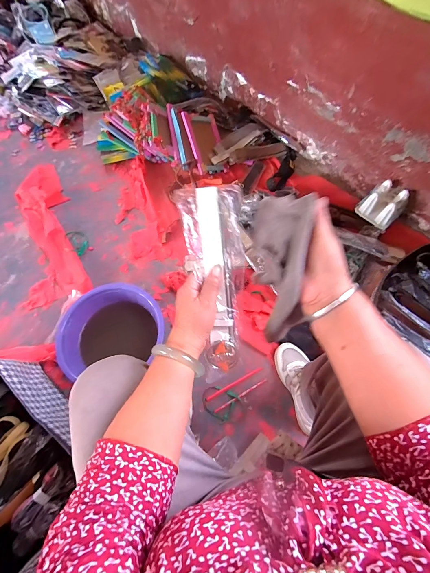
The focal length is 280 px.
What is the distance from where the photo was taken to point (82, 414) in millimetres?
359

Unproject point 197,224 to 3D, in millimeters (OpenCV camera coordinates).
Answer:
(-23, -83, 374)

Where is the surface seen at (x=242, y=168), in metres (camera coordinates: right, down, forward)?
(0.117, -0.498, 1.165)

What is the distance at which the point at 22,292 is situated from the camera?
0.948 metres

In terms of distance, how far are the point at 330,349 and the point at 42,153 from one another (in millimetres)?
1439

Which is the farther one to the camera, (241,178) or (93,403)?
(241,178)

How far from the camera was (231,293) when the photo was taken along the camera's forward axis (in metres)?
0.400

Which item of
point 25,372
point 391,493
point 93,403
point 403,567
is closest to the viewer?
point 403,567

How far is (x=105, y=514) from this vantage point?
0.859 ft

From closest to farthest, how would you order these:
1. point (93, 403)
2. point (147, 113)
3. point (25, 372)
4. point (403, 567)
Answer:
point (403, 567), point (93, 403), point (25, 372), point (147, 113)

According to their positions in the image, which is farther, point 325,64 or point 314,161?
point 314,161

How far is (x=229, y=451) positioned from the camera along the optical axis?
72.2 cm

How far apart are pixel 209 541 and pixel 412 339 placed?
27.81 inches

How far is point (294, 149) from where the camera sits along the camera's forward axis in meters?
1.154

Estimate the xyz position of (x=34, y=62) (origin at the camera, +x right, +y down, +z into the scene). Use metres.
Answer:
(-0.790, -0.980, 1.213)

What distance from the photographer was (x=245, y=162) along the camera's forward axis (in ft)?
3.752

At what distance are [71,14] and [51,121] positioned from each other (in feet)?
2.678

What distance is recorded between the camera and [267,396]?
0.790 metres

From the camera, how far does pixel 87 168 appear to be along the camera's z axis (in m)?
1.185

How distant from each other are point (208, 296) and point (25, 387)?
60.8 centimetres

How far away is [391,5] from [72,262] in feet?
3.765

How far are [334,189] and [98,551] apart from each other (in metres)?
1.145

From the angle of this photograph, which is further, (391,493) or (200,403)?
(200,403)
